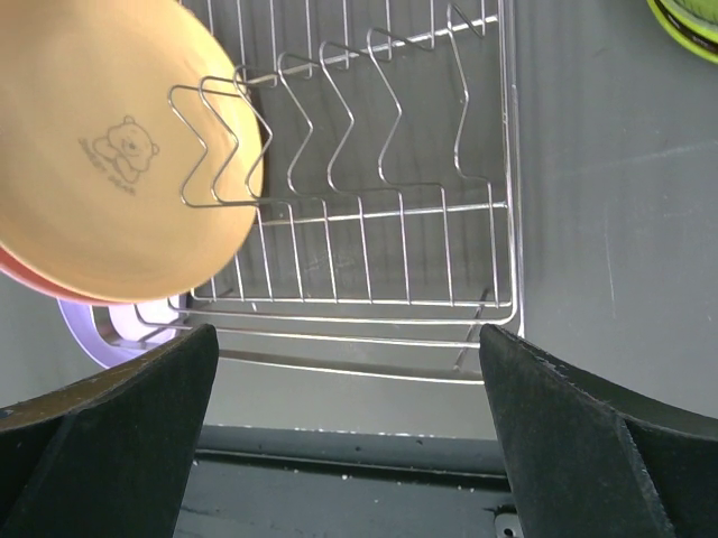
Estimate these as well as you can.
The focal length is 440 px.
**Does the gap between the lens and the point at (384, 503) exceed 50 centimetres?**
No.

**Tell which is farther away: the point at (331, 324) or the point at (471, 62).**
The point at (331, 324).

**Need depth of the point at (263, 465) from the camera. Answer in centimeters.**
Around 43.2 centimetres.

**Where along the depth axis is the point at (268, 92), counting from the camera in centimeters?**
Around 35.9 centimetres.

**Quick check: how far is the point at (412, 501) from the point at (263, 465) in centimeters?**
Around 15.7 centimetres.

